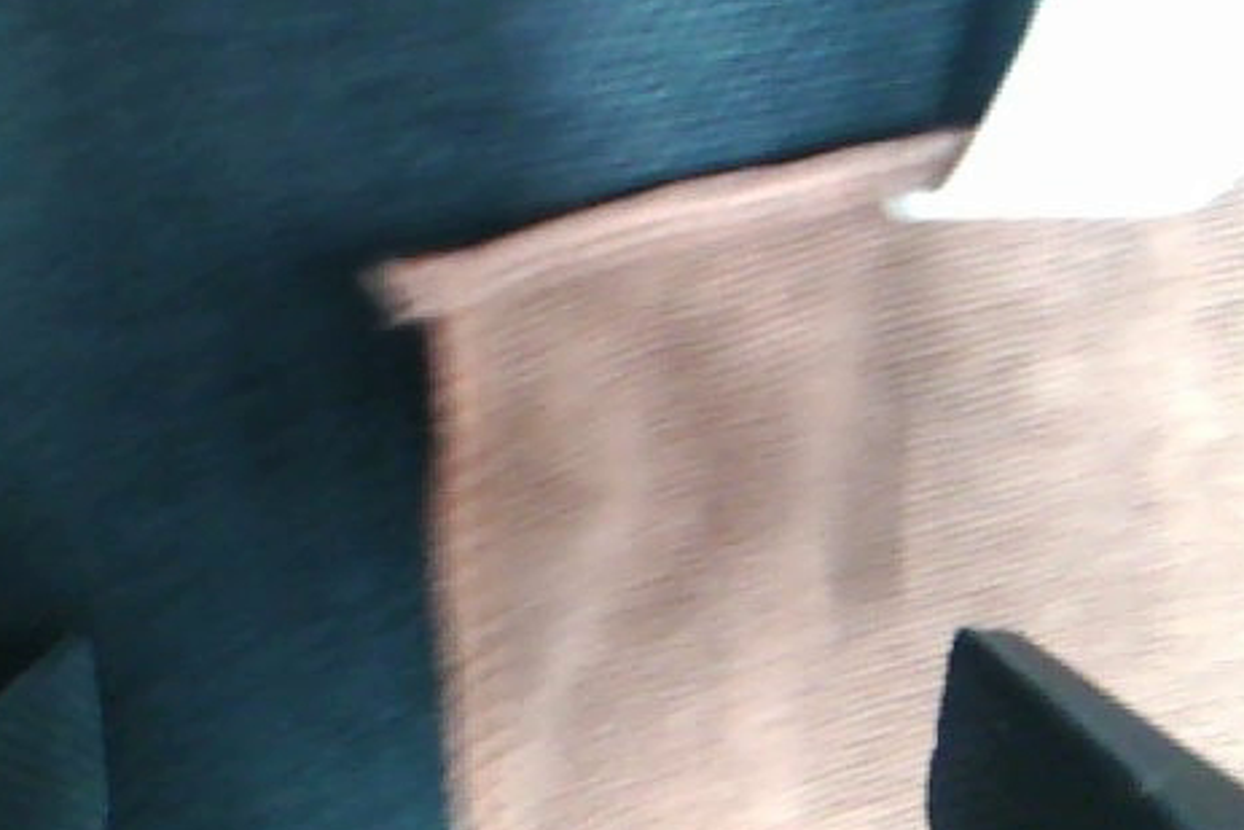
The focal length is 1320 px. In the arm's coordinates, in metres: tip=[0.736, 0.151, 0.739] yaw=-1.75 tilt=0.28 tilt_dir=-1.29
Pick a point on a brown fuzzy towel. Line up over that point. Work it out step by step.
Brown fuzzy towel: at (777, 436)
Going straight down, the gripper lands at: (501, 697)
Error right in the image ≈ 0.027 m
Error up in the image ≈ 0.024 m
Image right, in the arm's axes = (cos(yaw), sin(yaw)) = (cos(-1.75), sin(-1.75)) = (-0.178, -0.984)
Image up, in the arm's axes = (-sin(yaw), cos(yaw)) = (0.984, -0.178)
Move = error right * image right + error up * image up = 0.027 * (-0.178, -0.984) + 0.024 * (0.984, -0.178) = (0.019, -0.031) m
Target = tip + move = (0.736, 0.151) + (0.019, -0.031) = (0.755, 0.120) m
Length of the move = sqrt(0.019^2 + (-0.031)^2) = 0.036 m
Already lined up (within 0.02 m)? 0.036 >= 0.02, so no
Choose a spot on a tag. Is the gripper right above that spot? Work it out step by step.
Tag: at (1178, 28)
Going straight down, the gripper lands at: (501, 697)
Error right in the image ≈ 0.059 m
Error up in the image ≈ 0.062 m
Image right, in the arm's axes = (cos(yaw), sin(yaw)) = (cos(-1.75), sin(-1.75)) = (-0.178, -0.984)
Image up, in the arm's axes = (-sin(yaw), cos(yaw)) = (0.984, -0.178)
Move = error right * image right + error up * image up = 0.059 * (-0.178, -0.984) + 0.062 * (0.984, -0.178) = (0.051, -0.069) m
Target = tip + move = (0.736, 0.151) + (0.051, -0.069) = (0.787, 0.082) m
Length of the move = sqrt(0.051^2 + (-0.069)^2) = 0.086 m
Lined up (within 0.02 m)? 0.086 >= 0.02, so no
